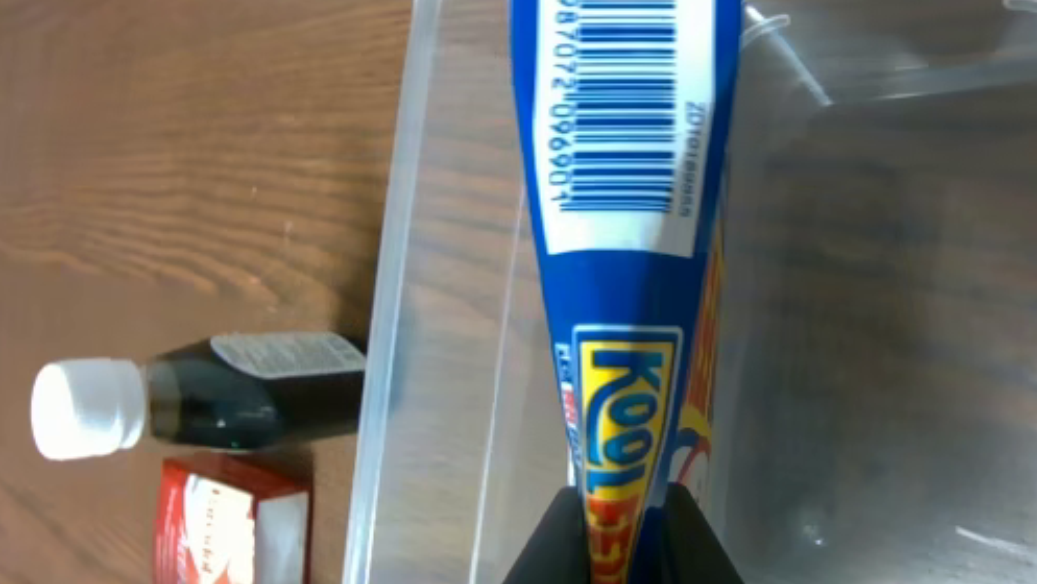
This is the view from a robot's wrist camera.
Can you tell me if the dark bottle is narrow enough for a gripper that opens to 6 cm?
[A] No [B] Yes

B

From the dark bottle, is the red box at pixel (236, 512) down or up in the frame?
[A] up [B] down

B

